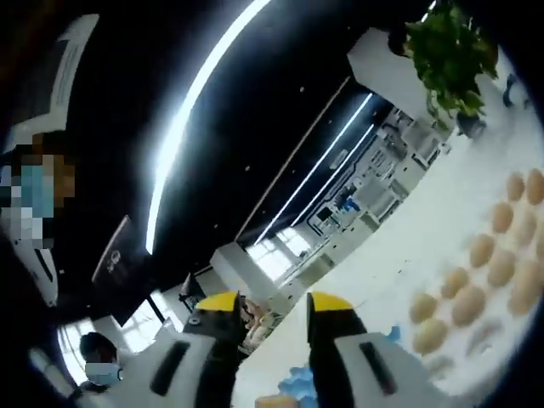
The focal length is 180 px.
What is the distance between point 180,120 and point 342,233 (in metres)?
2.502

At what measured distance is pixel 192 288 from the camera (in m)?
1.647

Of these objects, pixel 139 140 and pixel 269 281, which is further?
pixel 269 281

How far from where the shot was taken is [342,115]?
386.7cm

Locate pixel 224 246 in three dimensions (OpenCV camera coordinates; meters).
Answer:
(-1.344, 0.963, 4.641)

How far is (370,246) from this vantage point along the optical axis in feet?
2.421

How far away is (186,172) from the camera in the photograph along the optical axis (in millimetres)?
2211

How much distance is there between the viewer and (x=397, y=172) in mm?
2014

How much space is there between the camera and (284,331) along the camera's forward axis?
0.653m

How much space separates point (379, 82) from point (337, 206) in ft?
13.325

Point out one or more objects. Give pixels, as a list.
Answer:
- pale eggs (467, 302)
- potted plant (447, 51)

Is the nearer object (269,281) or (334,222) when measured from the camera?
(269,281)

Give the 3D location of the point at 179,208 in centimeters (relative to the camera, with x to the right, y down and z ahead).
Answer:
(-153.1, -3.0, 260.0)

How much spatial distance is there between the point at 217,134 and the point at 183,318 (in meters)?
4.200

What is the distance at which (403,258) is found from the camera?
36.2 centimetres

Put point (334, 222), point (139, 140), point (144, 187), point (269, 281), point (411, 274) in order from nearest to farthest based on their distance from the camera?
point (411, 274) → point (139, 140) → point (144, 187) → point (269, 281) → point (334, 222)

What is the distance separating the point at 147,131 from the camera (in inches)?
55.08

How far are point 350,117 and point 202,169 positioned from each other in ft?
13.583
